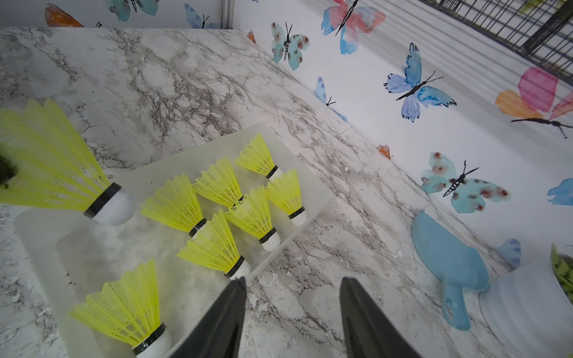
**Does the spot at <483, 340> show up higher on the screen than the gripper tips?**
no

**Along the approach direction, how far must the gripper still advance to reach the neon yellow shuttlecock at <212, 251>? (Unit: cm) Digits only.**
8.8

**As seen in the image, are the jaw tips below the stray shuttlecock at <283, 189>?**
yes

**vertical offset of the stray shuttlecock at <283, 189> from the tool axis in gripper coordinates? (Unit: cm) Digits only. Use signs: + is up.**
-5.3

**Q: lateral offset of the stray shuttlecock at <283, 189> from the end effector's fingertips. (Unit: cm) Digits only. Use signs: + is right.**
-0.8

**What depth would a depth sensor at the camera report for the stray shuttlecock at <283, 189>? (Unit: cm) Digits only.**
28.4

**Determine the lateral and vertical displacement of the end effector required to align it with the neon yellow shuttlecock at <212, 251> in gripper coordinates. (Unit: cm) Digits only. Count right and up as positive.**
(-7.9, -6.6)

